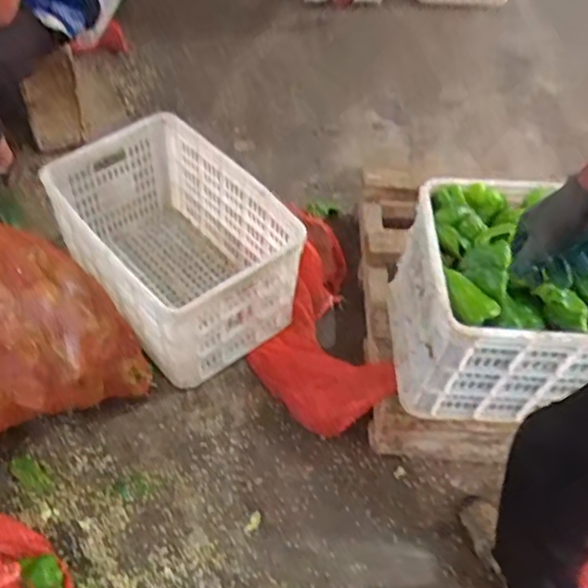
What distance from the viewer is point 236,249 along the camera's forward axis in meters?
1.486

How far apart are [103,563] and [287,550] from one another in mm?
345

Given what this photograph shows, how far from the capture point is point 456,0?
2525mm

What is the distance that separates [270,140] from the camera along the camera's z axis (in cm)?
193.0

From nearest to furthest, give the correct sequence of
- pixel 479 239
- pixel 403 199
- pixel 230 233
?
pixel 479 239
pixel 230 233
pixel 403 199

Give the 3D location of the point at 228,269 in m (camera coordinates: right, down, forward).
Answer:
(-0.163, -0.057, 1.508)

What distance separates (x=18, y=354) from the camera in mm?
1081

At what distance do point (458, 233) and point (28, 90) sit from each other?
1129mm

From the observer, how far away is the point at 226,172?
1376mm

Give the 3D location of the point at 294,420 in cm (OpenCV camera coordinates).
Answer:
(0.0, 26.8, 126.3)

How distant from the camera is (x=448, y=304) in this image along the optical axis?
3.214 ft

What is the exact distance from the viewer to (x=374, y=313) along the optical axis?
52.43 inches

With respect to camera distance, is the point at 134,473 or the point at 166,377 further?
the point at 166,377

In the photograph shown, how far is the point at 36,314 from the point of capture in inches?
43.81

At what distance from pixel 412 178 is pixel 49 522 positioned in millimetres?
1204

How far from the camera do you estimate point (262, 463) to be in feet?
3.959

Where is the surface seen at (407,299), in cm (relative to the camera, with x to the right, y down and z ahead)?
(21.2, 1.4, 118.2)

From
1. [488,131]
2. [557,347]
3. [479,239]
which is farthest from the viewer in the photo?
[488,131]

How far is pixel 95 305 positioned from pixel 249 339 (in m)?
0.368

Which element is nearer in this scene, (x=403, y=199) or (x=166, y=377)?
(x=166, y=377)

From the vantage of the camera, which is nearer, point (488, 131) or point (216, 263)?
point (216, 263)

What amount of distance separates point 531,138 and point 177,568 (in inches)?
60.58

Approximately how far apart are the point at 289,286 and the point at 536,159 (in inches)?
38.21
